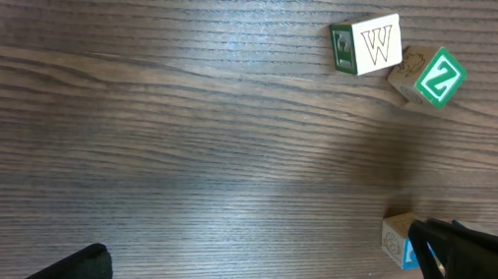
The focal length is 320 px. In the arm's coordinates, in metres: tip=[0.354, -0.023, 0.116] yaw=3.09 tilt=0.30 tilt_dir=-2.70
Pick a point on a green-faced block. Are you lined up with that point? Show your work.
Green-faced block: pixel (428, 76)
Spot straight below the gripper: (222, 143)
Error right in the image: about 0.127 m
Error up in the image: about 0.045 m
Image right, in the arm's axes = (cos(yaw), sin(yaw)) = (cos(3.09), sin(3.09)) = (-0.999, 0.052)
Image up, in the arm's axes = (-sin(yaw), cos(yaw)) = (-0.052, -0.999)
Move = error right * image right + error up * image up = 0.127 * (-0.999, 0.052) + 0.045 * (-0.052, -0.999) = (-0.129, -0.038) m
Goal = tip + move = (0.354, -0.023) + (-0.129, -0.038) = (0.225, -0.061) m
Distance to move = sqrt((-0.129)^2 + (-0.038)^2) = 0.134 m
Lined up (within 0.02 m)? 0.134 >= 0.02, so no
